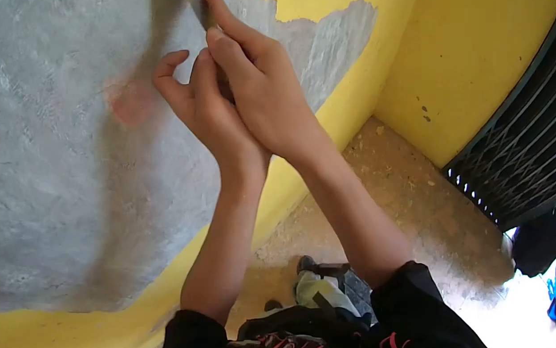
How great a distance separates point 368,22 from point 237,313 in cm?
147.7

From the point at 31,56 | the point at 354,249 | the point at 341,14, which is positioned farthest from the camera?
the point at 341,14

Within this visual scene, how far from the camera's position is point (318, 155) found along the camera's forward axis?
210 mm

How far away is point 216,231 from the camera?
0.874 ft

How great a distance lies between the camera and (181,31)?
0.246 meters

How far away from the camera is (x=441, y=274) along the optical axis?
56.85 inches

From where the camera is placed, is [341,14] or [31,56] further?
[341,14]

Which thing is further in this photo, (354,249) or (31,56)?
(354,249)

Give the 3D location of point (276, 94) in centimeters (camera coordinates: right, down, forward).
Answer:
(0.0, -5.6, 19.1)

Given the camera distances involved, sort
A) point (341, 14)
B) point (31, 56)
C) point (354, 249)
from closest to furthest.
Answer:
1. point (31, 56)
2. point (354, 249)
3. point (341, 14)

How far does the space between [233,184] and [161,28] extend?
161 millimetres

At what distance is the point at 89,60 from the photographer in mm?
169

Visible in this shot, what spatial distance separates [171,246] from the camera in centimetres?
54.9

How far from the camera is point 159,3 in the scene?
191mm

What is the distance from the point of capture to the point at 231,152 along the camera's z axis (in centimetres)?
20.8

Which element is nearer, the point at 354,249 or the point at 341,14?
the point at 354,249

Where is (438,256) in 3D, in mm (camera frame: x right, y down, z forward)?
(1062, 537, 1505)

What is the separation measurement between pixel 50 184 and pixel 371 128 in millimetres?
1939

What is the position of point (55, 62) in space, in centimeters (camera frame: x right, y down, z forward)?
(-16.6, -8.4, 14.3)

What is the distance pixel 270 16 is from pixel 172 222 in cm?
39.8

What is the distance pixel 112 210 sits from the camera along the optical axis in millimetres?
319

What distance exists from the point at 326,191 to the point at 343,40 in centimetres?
52.2

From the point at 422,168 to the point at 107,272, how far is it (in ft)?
6.280
